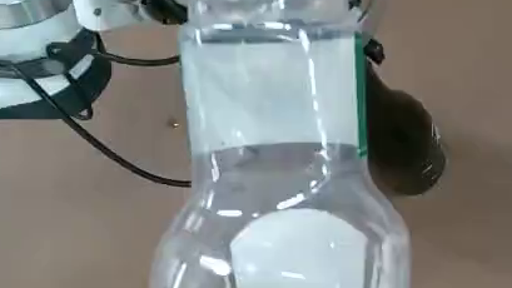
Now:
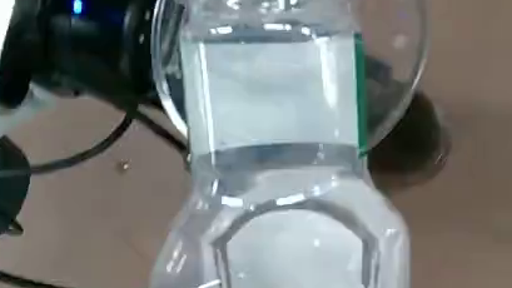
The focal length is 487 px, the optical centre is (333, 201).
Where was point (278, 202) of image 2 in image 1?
moved
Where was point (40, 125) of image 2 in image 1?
[117, 72]
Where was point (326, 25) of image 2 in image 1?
moved
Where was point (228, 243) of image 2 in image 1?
moved
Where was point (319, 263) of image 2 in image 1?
moved
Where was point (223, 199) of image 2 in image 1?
moved
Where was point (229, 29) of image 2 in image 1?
moved
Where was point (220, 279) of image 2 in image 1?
moved
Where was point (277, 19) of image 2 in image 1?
moved
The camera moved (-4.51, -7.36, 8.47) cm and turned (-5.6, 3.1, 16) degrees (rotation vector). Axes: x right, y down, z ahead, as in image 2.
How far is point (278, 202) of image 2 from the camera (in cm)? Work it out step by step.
Match in image 1: it moved, so can't triangulate
Depth ≈ 10.0 cm
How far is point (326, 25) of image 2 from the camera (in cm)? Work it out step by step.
Match in image 1: it moved, so can't triangulate
Depth ≈ 10.1 cm
